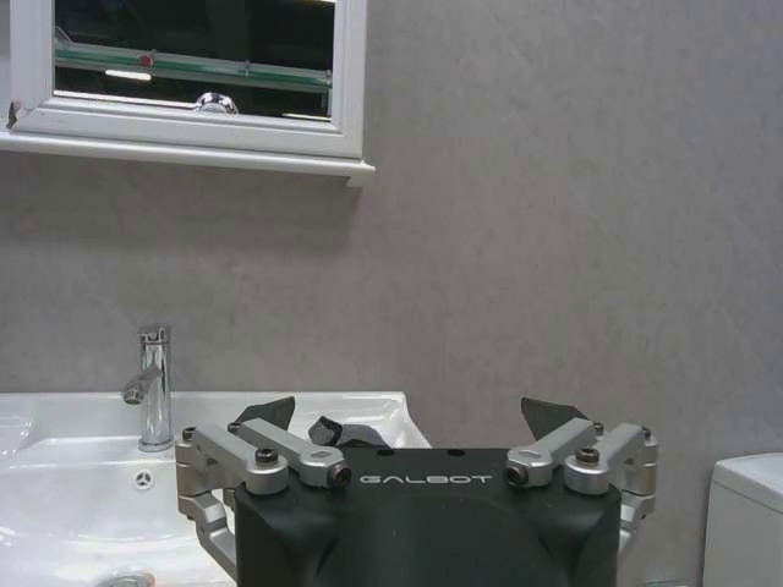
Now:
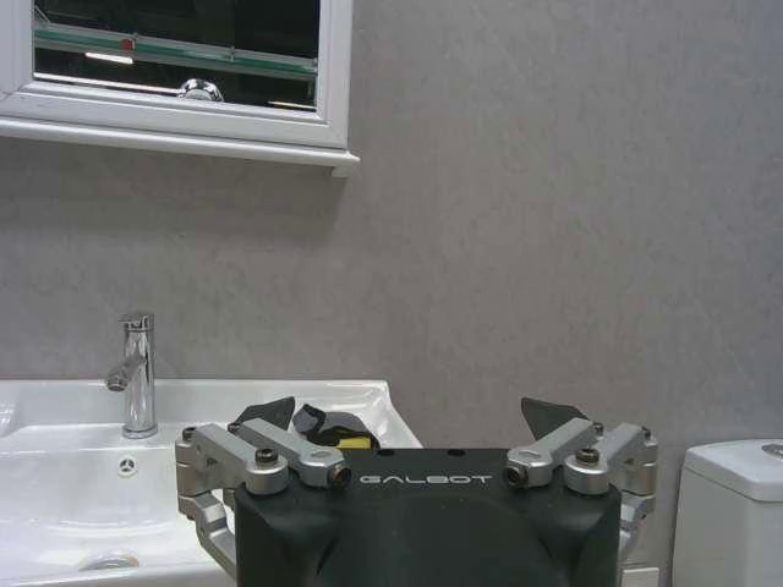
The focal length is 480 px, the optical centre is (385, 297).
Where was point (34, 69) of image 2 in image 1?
[54, 86]
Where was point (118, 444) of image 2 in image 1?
[134, 457]
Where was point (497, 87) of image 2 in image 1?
[512, 94]
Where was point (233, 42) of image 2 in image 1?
[248, 56]
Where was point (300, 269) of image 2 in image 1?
[315, 280]
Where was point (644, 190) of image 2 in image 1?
[664, 195]
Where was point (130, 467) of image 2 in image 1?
[146, 481]
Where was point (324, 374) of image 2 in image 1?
[341, 386]
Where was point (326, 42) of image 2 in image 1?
[340, 54]
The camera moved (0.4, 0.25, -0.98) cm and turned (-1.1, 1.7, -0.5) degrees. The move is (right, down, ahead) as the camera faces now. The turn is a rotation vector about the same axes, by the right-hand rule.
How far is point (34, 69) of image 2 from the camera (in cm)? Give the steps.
In image 1: (54, 86)
Lens distortion: small
With the camera's turn undone = (54, 86) rotated by (1.1, -1.7, 0.5) degrees = (31, 67)
Disparity in x = 31 - 34 = -3 px, too small to triangulate
Depth: about 65.0 cm
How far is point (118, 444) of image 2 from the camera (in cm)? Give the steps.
In image 1: (134, 457)
Lens distortion: small
With the camera's turn undone = (134, 457) rotated by (1.1, -1.7, 0.5) degrees = (116, 447)
Disparity in y = 447 - 444 = 3 px, too small to triangulate
Depth: about 70.5 cm
